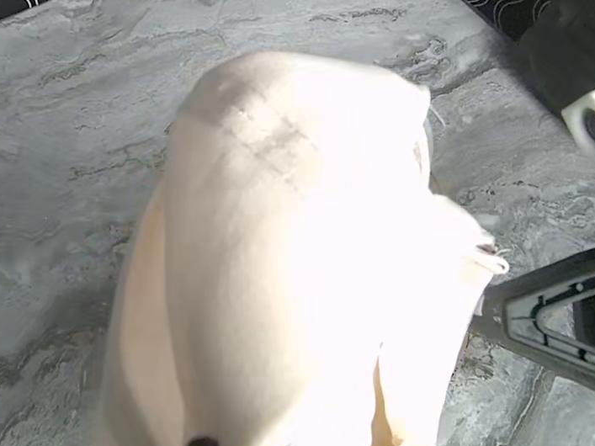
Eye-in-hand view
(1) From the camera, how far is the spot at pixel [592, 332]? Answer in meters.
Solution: 0.27 meters
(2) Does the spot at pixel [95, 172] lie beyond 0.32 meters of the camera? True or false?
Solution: True
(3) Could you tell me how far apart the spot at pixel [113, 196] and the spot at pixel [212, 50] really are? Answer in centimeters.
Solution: 20 centimeters
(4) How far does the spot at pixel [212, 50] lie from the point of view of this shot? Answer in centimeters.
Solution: 60 centimeters
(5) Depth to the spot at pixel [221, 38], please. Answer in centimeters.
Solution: 61 centimeters
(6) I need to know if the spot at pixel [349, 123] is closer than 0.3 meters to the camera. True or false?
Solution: True
